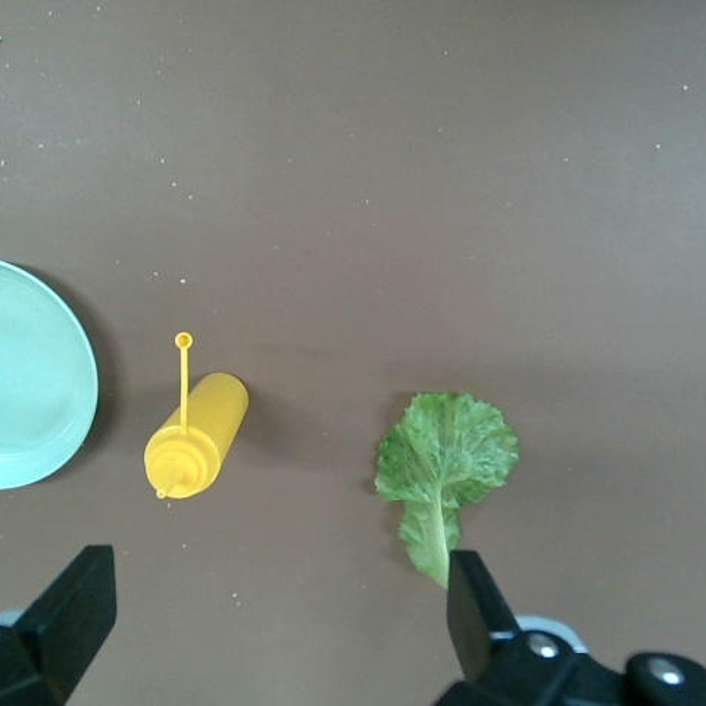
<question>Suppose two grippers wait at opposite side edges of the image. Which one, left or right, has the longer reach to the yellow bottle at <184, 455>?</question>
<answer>Right.</answer>
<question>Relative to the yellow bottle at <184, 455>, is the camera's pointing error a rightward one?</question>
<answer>Yes.</answer>
